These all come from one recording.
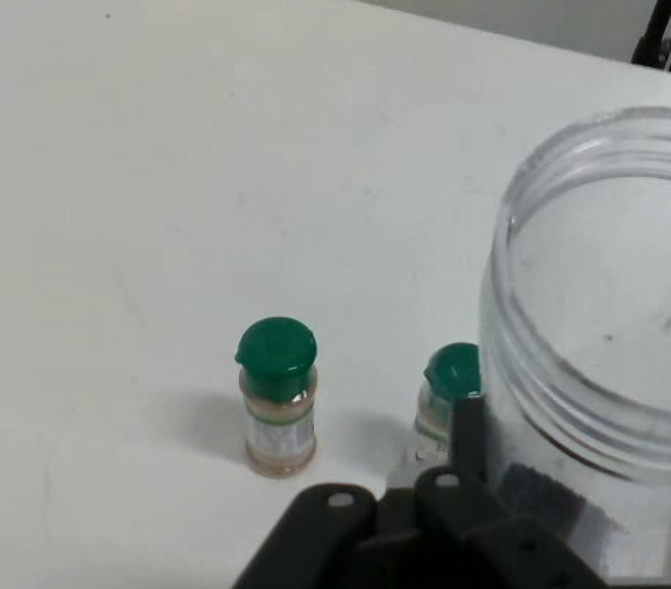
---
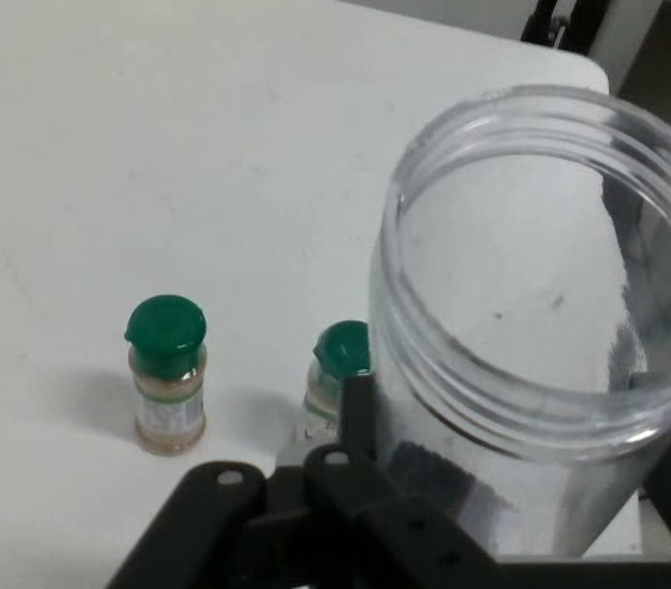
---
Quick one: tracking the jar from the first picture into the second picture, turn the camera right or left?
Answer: left
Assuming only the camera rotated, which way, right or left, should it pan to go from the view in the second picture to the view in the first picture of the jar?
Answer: left
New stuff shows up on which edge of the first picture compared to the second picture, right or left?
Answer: left
